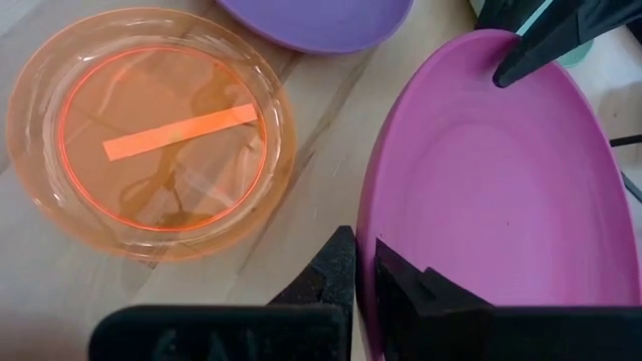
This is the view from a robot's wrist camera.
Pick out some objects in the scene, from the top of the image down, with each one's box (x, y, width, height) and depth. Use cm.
- purple plate: [219, 0, 194, 54], 25.3 cm
- transparent orange plate: [7, 8, 289, 253], 20.2 cm
- orange tape strip: [103, 104, 154, 56], 20.2 cm

